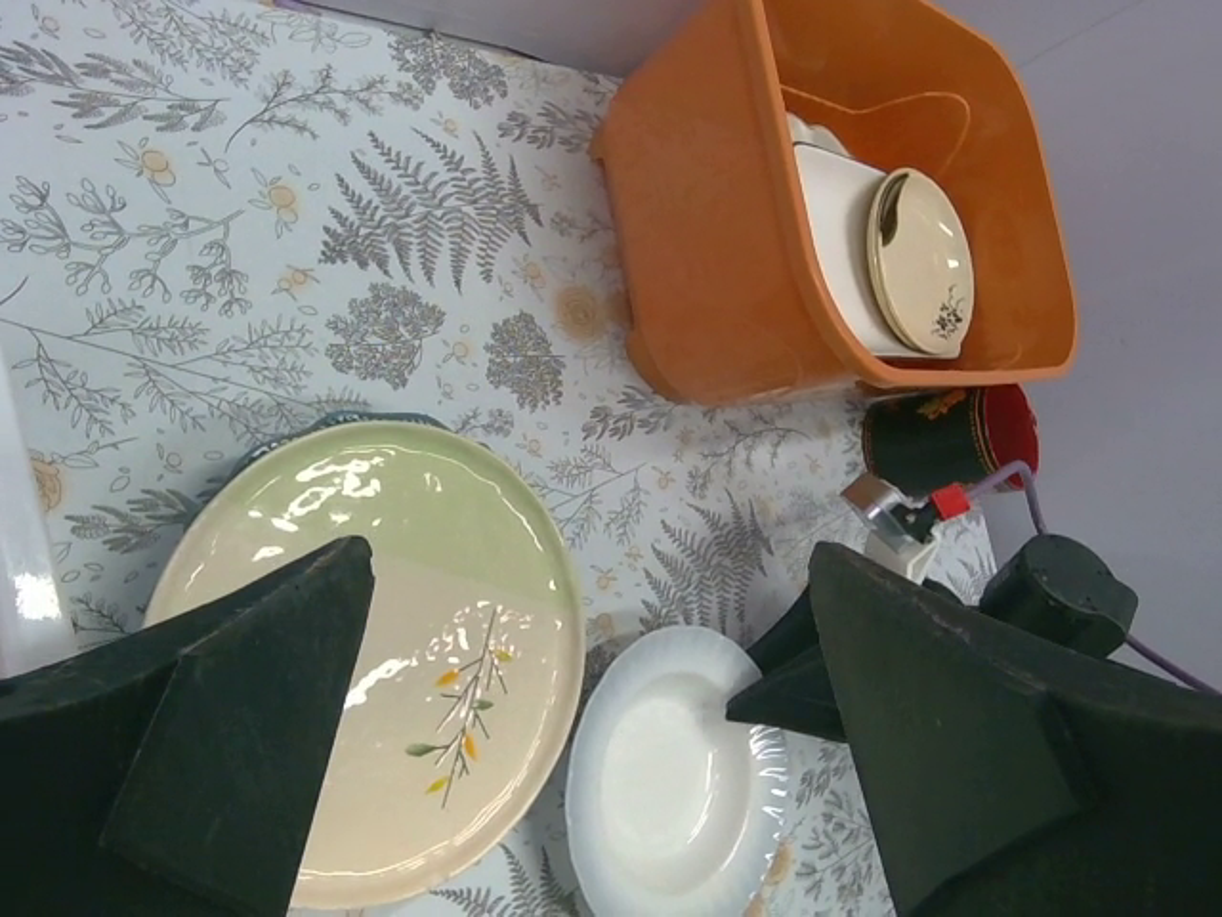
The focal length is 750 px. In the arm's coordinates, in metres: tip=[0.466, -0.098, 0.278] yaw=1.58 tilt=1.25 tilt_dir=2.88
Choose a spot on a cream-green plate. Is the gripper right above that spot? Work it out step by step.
Cream-green plate: pixel (461, 705)
Going straight down, the gripper lands at: (243, 619)
Gap right in the picture: about 0.093 m
Gap up in the picture: about -0.037 m
Picture right, in the arm's axes = (cos(yaw), sin(yaw)) = (cos(1.58), sin(1.58)) = (-0.009, 1.000)
Picture up, in the arm's axes = (-sin(yaw), cos(yaw)) = (-1.000, -0.009)
Move = gap right * picture right + gap up * picture up = 0.093 * (-0.009, 1.000) + (-0.037) * (-1.000, -0.009) = (0.036, 0.093) m
Goal = tip + move = (0.466, -0.098) + (0.036, 0.093) = (0.502, -0.005) m
Length of the move = sqrt(0.036^2 + 0.093^2) = 0.100 m
Lined up (within 0.02 m)? 0.100 >= 0.02, so no
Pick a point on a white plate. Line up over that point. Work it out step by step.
White plate: pixel (676, 788)
Going straight down, the gripper lands at: (243, 619)
Gap right in the picture: about 0.276 m
Gap up in the picture: about -0.093 m
Picture right, in the arm's axes = (cos(yaw), sin(yaw)) = (cos(1.58), sin(1.58)) = (-0.009, 1.000)
Picture up, in the arm's axes = (-sin(yaw), cos(yaw)) = (-1.000, -0.009)
Move = gap right * picture right + gap up * picture up = 0.276 * (-0.009, 1.000) + (-0.093) * (-1.000, -0.009) = (0.091, 0.277) m
Goal = tip + move = (0.466, -0.098) + (0.091, 0.277) = (0.557, 0.179) m
Length of the move = sqrt(0.091^2 + 0.277^2) = 0.292 m
Already lined up (within 0.02 m)? 0.292 >= 0.02, so no
